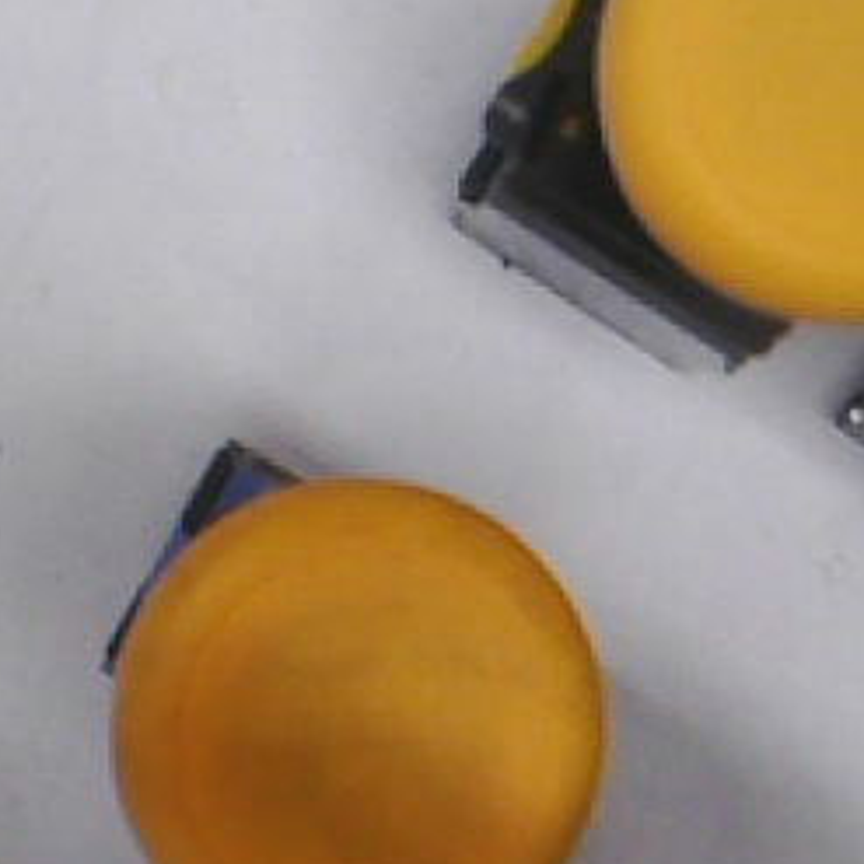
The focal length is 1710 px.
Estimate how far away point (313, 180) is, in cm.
20.3
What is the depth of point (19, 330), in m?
0.202
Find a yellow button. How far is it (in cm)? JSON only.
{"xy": [358, 690], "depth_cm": 13.0}
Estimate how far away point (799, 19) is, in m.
0.129
